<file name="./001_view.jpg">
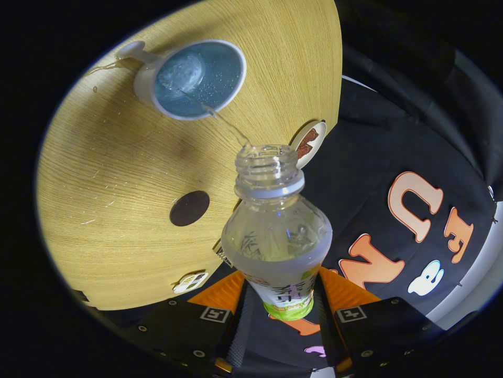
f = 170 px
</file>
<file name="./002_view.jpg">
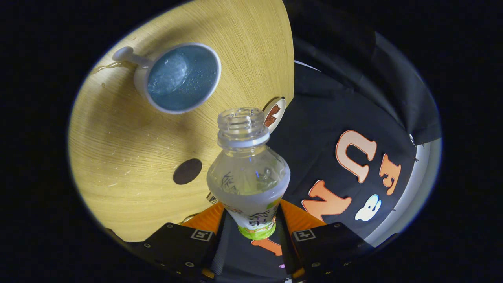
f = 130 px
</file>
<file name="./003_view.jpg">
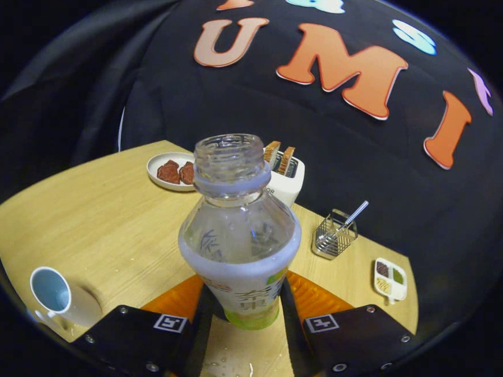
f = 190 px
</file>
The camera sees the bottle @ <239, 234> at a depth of 79 mm.
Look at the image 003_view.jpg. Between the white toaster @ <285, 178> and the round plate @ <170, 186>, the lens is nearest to the white toaster.
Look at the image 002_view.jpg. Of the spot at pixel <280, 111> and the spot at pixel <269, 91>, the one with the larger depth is the spot at pixel <280, 111>.
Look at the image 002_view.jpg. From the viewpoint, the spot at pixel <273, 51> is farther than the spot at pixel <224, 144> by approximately 227 mm.
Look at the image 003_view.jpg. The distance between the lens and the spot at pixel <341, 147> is 483 mm.
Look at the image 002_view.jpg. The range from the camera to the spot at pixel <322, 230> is 64 mm.
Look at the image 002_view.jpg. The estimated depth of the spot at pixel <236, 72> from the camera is 278 mm.
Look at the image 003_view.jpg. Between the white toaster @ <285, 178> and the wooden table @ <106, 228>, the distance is 384 mm.
